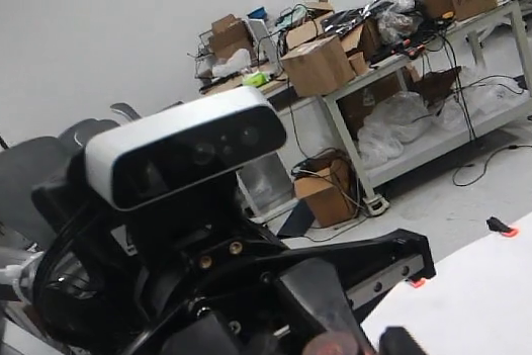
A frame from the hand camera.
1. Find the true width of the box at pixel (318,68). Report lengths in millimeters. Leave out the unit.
272
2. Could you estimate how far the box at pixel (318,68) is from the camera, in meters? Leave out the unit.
2.044
